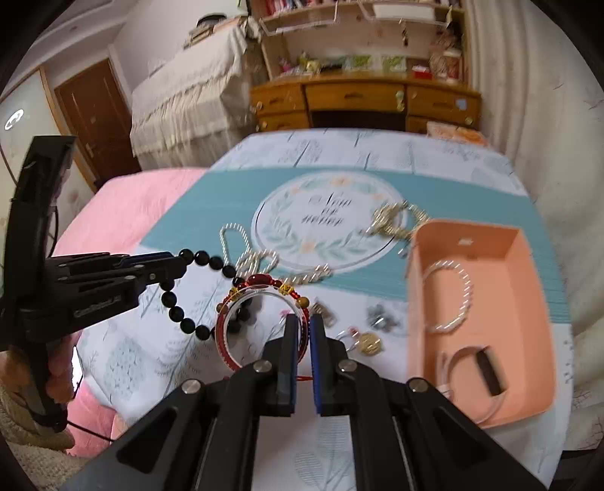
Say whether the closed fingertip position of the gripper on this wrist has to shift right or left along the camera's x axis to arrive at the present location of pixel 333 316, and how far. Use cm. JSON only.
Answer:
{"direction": "right", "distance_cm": 2.6}

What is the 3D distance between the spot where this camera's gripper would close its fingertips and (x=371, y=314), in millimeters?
88

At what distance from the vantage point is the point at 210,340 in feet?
0.676

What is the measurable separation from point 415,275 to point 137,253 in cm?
41.5

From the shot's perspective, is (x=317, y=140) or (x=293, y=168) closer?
(x=293, y=168)

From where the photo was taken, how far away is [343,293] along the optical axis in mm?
212

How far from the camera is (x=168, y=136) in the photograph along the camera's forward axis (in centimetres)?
135.3

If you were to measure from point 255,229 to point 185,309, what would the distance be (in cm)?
13.6

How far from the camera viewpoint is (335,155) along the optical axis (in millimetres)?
390

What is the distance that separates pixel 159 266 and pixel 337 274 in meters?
0.163

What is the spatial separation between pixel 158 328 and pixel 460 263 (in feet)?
1.129

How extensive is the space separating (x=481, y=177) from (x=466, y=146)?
13.7 cm

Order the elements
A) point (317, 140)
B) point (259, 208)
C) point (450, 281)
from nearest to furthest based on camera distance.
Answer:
point (450, 281) → point (259, 208) → point (317, 140)

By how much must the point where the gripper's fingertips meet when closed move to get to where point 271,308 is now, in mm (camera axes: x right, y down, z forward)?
(-31, 9, 88)

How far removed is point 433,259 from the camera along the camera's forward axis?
0.206 metres

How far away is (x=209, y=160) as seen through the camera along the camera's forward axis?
4.584 ft

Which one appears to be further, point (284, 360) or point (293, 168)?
point (293, 168)

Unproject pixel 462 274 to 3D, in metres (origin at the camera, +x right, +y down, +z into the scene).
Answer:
(0.159, 0.014, 0.190)

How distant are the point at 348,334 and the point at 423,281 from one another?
0.284 ft

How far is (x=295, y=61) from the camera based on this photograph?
1.121 m

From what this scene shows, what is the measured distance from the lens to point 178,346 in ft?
0.677

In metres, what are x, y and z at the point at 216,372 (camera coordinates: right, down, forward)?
(-0.080, 0.103, 0.183)

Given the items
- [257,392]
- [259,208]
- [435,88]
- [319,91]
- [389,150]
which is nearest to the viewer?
[257,392]

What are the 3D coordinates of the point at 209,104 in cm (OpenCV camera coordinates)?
(-55.4, -92.7, 105.8)

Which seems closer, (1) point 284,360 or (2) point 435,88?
(1) point 284,360

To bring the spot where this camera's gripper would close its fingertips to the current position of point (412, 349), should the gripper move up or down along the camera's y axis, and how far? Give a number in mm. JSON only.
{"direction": "down", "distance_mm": 34}

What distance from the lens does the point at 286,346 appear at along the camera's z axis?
0.089 meters
